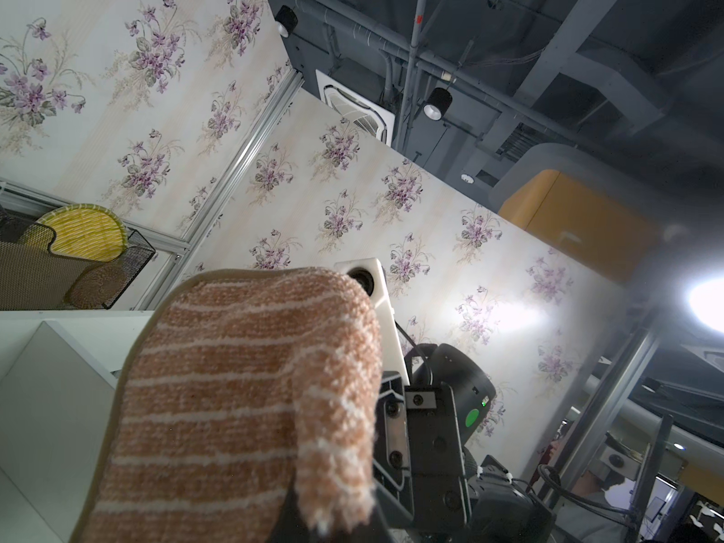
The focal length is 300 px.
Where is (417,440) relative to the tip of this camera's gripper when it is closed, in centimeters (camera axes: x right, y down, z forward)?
(3.8, 3.4, 7.1)

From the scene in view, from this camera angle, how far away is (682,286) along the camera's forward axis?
0.717 meters

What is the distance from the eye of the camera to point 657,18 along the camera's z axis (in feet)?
6.076

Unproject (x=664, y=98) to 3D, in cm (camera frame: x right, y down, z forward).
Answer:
(165.0, -89.5, 184.5)

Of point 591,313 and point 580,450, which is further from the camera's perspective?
point 591,313

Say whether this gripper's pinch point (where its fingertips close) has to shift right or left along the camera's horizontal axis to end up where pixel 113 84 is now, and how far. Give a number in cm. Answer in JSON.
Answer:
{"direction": "left", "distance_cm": 39.7}

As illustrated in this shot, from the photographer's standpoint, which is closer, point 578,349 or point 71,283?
point 71,283

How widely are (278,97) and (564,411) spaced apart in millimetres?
1063

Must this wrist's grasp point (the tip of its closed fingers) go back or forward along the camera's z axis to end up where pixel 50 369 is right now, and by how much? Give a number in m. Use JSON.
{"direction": "forward", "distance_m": 0.144}

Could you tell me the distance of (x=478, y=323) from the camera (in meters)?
0.834

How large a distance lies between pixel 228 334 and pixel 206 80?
705 millimetres

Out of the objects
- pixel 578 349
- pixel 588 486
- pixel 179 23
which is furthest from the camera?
pixel 578 349

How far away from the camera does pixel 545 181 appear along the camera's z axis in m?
2.143

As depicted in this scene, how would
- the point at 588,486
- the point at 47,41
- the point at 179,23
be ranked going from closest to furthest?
the point at 47,41
the point at 179,23
the point at 588,486

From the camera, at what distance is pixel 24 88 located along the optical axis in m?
0.358

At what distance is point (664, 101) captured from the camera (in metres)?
1.849

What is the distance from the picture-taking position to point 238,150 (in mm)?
807

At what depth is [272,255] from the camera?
829mm

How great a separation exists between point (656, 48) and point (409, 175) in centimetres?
217.5

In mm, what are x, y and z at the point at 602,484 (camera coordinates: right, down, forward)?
(494, 414, 691)

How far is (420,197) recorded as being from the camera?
86.5cm

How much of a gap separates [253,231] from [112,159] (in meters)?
0.361

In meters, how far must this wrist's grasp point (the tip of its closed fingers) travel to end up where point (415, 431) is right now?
0.088

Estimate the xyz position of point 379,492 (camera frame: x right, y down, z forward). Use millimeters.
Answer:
(4, 48, 72)

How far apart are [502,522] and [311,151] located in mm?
820

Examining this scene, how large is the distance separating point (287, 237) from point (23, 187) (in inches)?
20.73

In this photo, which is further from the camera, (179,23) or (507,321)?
(507,321)
